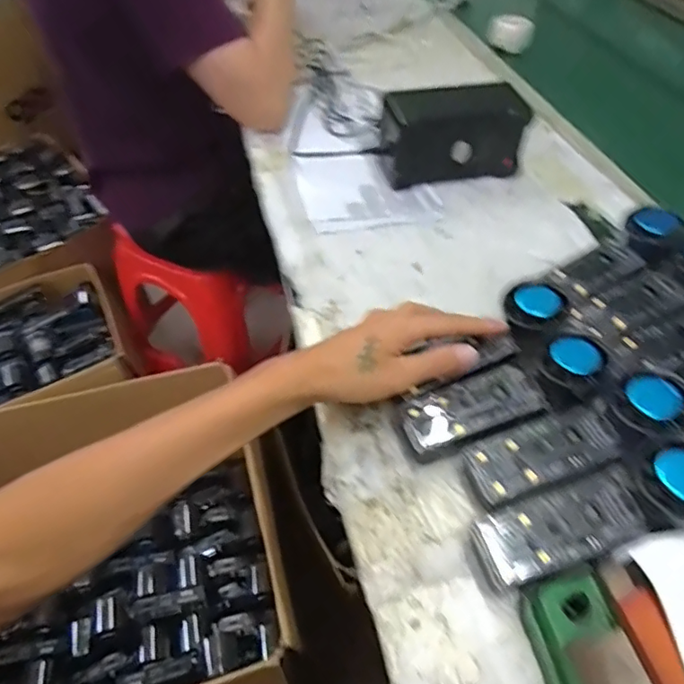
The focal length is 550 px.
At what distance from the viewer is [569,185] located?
64.7 centimetres

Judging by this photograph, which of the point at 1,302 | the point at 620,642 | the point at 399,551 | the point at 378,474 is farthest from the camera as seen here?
the point at 1,302

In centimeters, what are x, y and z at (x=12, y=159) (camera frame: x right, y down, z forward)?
(-92.2, -51.0, 154.4)

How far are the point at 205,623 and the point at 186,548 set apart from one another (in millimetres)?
128

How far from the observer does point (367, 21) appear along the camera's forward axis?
0.99 metres

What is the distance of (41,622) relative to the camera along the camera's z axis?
2.794 ft

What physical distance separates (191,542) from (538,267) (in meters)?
0.73

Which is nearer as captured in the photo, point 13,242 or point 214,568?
point 214,568

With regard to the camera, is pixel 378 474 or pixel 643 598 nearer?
pixel 643 598

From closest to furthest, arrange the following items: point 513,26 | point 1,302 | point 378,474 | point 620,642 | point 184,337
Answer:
point 620,642
point 378,474
point 513,26
point 1,302
point 184,337

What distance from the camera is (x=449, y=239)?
58.6 centimetres

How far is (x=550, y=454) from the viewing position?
38.2 cm

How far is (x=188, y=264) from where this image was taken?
3.379 ft

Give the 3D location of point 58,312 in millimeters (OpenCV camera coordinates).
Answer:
(-639, -66, 1246)

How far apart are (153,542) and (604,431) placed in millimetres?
794

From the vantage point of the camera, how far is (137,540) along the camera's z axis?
931mm

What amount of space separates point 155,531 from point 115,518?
2.172 ft

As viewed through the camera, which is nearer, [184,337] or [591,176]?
[591,176]

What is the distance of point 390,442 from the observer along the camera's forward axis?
426 millimetres

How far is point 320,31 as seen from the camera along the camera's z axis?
97.3 centimetres

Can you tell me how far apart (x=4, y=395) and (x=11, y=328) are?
0.21m

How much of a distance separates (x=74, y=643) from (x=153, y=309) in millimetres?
764

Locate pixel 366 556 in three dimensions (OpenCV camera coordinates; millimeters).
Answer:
(17, 146, 377)
